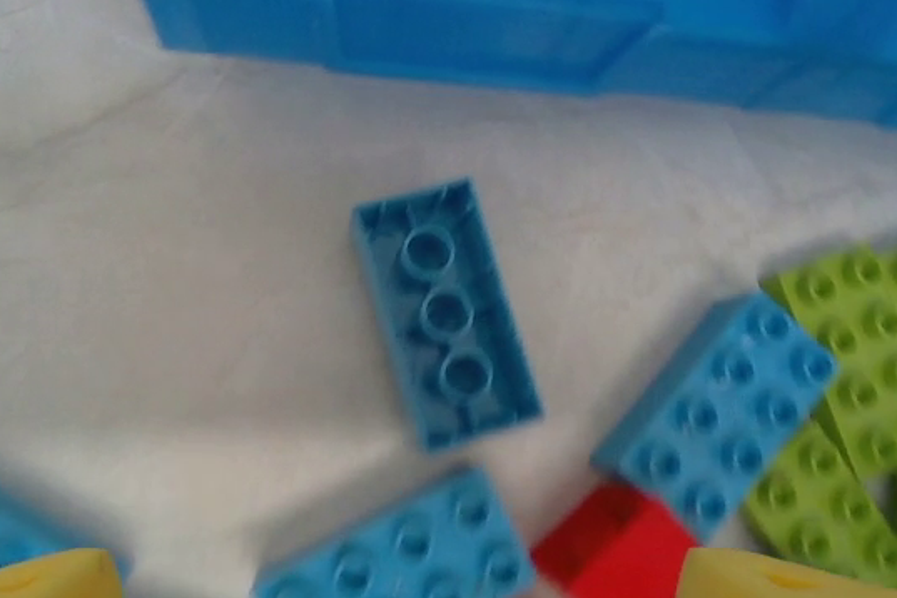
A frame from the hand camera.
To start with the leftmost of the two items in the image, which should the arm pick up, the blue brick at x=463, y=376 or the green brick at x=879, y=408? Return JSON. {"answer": "the blue brick"}
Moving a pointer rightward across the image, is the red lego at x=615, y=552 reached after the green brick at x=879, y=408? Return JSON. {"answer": "no"}
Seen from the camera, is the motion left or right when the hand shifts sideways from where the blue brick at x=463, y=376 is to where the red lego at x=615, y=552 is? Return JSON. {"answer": "right"}
